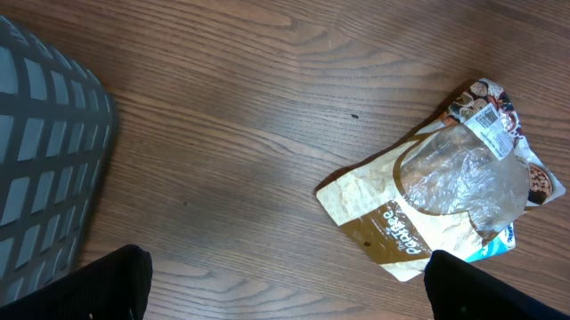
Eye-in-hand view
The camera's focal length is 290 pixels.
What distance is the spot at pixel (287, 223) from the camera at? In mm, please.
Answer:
318 mm, roughly.
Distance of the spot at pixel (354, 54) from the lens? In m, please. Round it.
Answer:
Its depth is about 0.31 m.
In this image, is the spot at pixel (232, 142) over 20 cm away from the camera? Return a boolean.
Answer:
True
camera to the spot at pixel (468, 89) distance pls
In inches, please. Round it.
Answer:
12 in, roughly.
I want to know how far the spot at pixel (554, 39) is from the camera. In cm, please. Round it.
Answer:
33 cm or so.
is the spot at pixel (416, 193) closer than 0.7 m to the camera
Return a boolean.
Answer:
True
